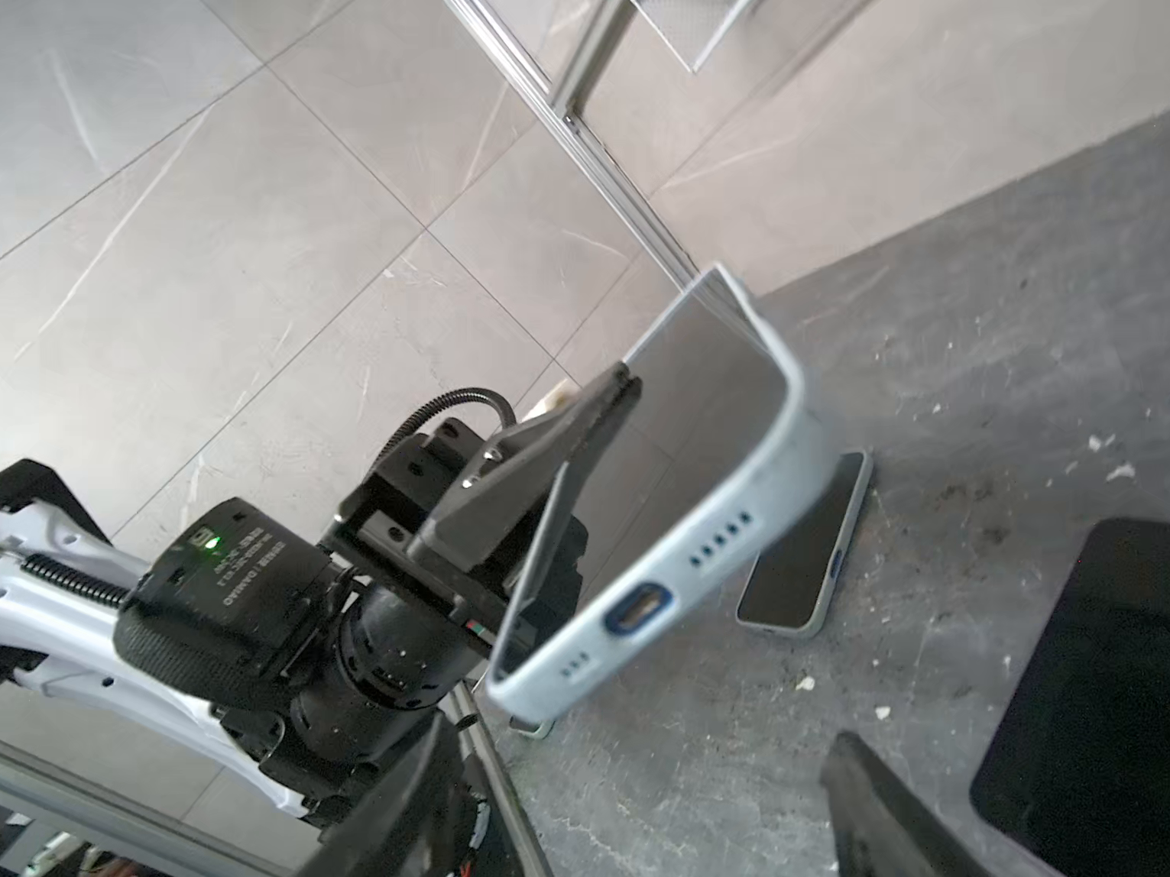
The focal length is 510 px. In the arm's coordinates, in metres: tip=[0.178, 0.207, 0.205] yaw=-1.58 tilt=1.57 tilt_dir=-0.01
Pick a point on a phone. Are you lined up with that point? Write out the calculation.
Phone: at (1141, 723)
Spot straight below the gripper: (637, 752)
Error right in the picture ~ 0.086 m
Error up in the picture ~ 0.070 m
Picture right, in the arm's axes = (cos(yaw), sin(yaw)) = (cos(-1.58), sin(-1.58)) = (-0.009, -1.000)
Picture up, in the arm's axes = (-sin(yaw), cos(yaw)) = (1.000, -0.009)
Move = error right * picture right + error up * picture up = 0.086 * (-0.009, -1.000) + 0.070 * (1.000, -0.009) = (0.069, -0.087) m
New position = tip + move = (0.178, 0.207) + (0.069, -0.087) = (0.247, 0.120) m
Distance to move = sqrt(0.069**2 + (-0.087)**2) = 0.111 m
Lined up (within 0.02 m)? 0.111 >= 0.02, so no
